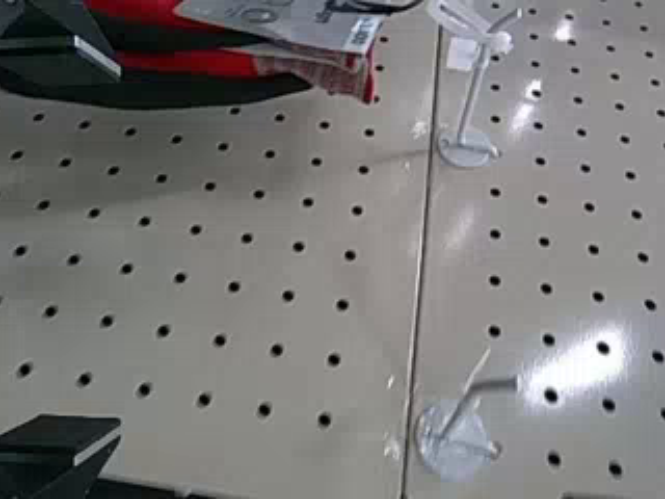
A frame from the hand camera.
Find the depth of point column 264, row 123.
(a) 28.6 centimeters (b) 53.1 centimeters (c) 98.6 centimeters (d) 182.9 centimeters
Answer:
(a)
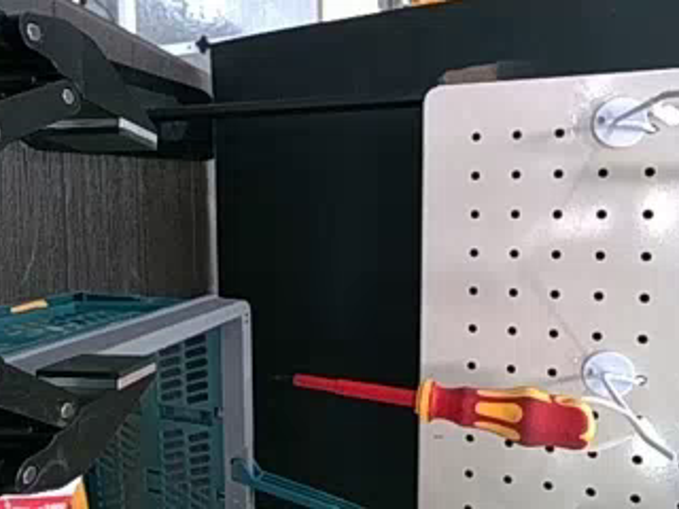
Find the depth of point column 605, row 128.
(a) 288.8 centimeters (b) 31.0 centimeters (c) 137.2 centimeters (d) 65.2 centimeters
Answer:
(b)
